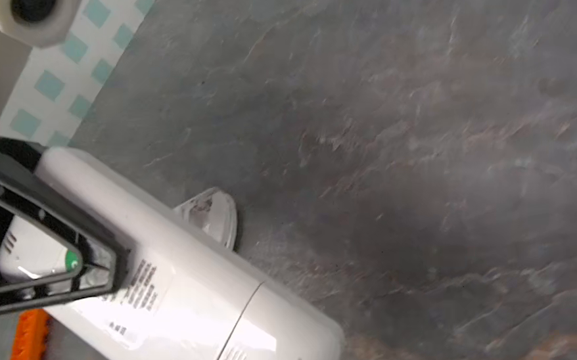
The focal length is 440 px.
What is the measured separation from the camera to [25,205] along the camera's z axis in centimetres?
15.6

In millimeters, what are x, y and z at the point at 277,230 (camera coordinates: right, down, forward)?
(-6, 31, 277)

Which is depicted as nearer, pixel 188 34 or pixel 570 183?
pixel 570 183

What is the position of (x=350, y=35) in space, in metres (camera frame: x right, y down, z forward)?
(0.045, -0.096, 0.327)

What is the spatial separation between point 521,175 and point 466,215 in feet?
0.095

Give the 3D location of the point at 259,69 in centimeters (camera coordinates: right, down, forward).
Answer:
(-2.4, -8.5, 38.4)

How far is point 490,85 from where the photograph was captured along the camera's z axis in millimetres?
233

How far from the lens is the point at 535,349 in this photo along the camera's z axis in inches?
6.35

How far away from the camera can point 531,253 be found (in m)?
0.179

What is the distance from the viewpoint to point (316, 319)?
0.480 ft

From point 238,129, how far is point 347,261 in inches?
6.51

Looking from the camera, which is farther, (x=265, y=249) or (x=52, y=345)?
(x=52, y=345)

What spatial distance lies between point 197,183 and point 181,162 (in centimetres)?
4.0

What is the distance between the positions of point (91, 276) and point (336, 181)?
0.153 metres

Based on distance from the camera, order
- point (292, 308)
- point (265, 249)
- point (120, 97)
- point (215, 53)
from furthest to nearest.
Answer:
1. point (120, 97)
2. point (215, 53)
3. point (265, 249)
4. point (292, 308)

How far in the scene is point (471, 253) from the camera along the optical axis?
195mm

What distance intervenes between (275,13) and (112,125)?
0.238 metres

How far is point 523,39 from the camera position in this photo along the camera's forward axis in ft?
0.766

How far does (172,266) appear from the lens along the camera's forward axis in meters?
0.150

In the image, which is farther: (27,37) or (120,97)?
(120,97)

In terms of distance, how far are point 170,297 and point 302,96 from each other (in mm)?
208

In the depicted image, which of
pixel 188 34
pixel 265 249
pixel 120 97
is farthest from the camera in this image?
pixel 120 97

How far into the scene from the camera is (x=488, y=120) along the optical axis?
0.732 feet
